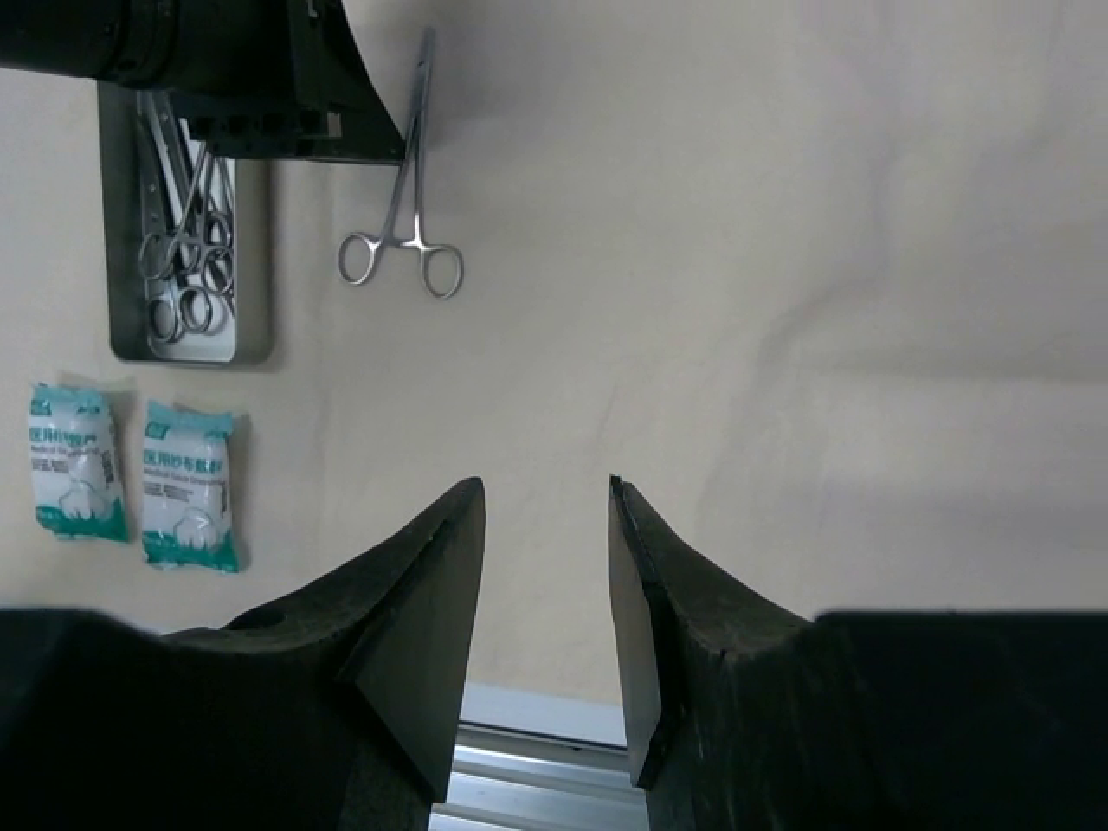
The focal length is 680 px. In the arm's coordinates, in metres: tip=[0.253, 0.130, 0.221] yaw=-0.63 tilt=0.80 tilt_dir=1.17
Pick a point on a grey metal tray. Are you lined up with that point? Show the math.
Grey metal tray: at (244, 338)
Where the gripper would land if lowered straight down: (655, 407)
Gap right in the picture ≈ -0.228 m
Gap up in the picture ≈ 0.036 m
Picture right, in the arm's axes = (cos(yaw), sin(yaw)) = (cos(-0.63), sin(-0.63)) = (0.808, -0.589)
Picture up, in the arm's axes = (-sin(yaw), cos(yaw)) = (0.589, 0.808)
Move = gap right × picture right + gap up × picture up = -0.228 × (0.808, -0.589) + 0.036 × (0.589, 0.808) = (-0.163, 0.163) m
Goal = tip + move = (0.253, 0.130) + (-0.163, 0.163) = (0.090, 0.293) m
Length of the move = √((-0.163)² + 0.163²) = 0.231 m
Lined up (within 0.02 m)? 0.231 ≥ 0.02, so no
